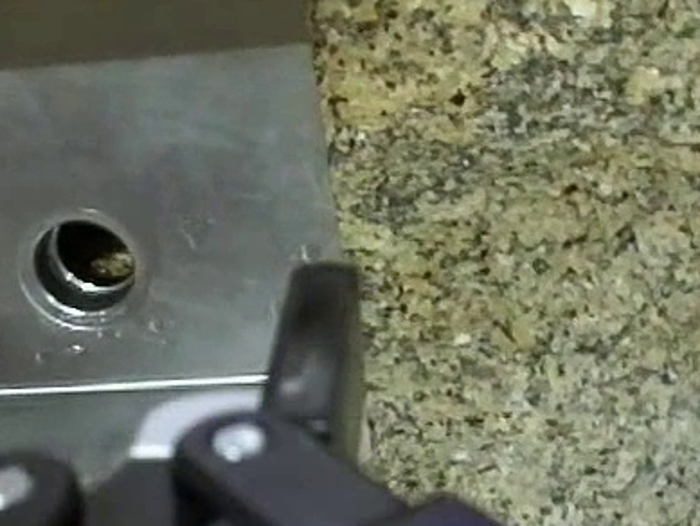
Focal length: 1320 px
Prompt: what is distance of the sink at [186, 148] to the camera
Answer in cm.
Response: Approximately 111.2 centimetres.

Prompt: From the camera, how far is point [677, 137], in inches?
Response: 34.6 inches, roughly.

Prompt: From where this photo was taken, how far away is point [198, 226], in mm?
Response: Around 1143 millimetres.

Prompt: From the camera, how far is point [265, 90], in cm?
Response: I'd estimate 107.6 centimetres.

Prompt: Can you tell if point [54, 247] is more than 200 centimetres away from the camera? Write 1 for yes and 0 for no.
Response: 0

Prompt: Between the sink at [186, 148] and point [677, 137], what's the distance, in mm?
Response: Just about 426 millimetres.

